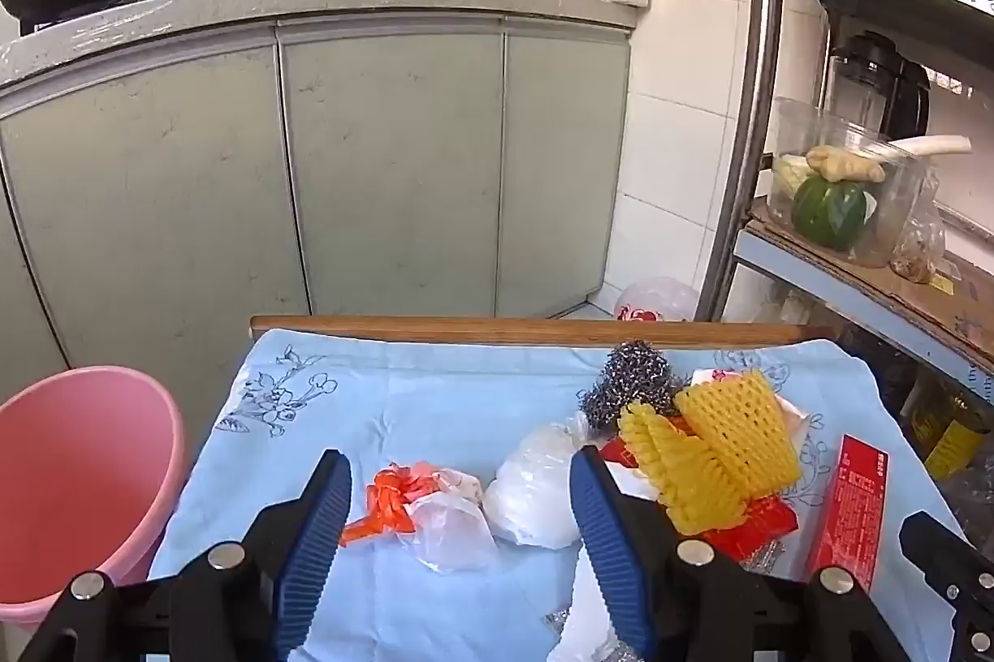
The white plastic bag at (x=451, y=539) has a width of three centimetres.
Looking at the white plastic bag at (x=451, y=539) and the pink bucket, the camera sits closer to the white plastic bag.
